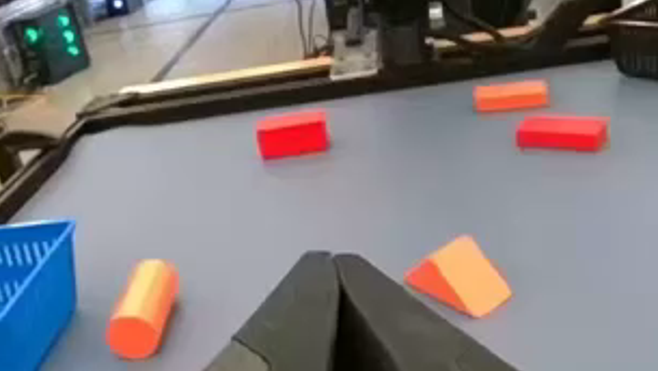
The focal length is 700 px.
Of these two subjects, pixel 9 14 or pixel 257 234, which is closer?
pixel 257 234

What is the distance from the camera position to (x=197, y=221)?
21.33 inches

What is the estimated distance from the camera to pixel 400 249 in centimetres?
45.6

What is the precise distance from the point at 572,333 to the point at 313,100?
17.79 inches

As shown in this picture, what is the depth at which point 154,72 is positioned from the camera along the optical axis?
4.186m

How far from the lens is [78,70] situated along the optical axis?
15.841 ft

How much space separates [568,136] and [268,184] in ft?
0.777

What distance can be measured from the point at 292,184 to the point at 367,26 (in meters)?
0.285

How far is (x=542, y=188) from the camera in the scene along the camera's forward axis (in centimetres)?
50.0

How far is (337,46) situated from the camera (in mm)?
848

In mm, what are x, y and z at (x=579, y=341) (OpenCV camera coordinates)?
(121, 76, 353)

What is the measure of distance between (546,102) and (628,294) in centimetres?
29.9

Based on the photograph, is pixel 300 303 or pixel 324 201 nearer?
pixel 300 303

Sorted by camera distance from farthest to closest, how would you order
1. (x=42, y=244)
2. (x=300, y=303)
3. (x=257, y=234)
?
1. (x=257, y=234)
2. (x=42, y=244)
3. (x=300, y=303)

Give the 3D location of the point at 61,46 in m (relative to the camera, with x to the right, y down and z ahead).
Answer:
(-1.870, -0.971, 4.717)

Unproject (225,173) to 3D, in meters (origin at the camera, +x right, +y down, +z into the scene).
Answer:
(-0.093, -0.011, 0.614)

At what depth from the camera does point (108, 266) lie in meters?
0.494

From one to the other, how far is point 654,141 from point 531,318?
23.6 cm

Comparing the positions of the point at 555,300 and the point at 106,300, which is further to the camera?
the point at 106,300

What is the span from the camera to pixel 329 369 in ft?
0.237

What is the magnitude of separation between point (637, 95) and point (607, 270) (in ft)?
0.920

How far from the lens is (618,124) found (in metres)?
0.578

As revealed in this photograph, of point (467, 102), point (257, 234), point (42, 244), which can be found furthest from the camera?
point (467, 102)
